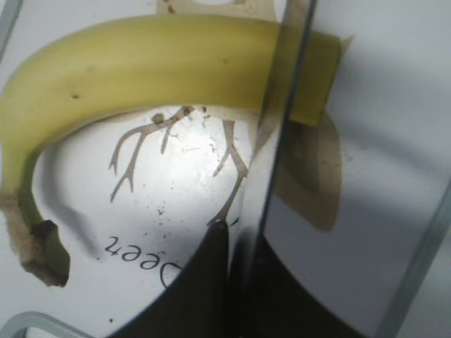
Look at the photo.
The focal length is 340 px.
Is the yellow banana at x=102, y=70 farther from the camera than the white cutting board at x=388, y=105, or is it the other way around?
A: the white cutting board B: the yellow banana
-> A
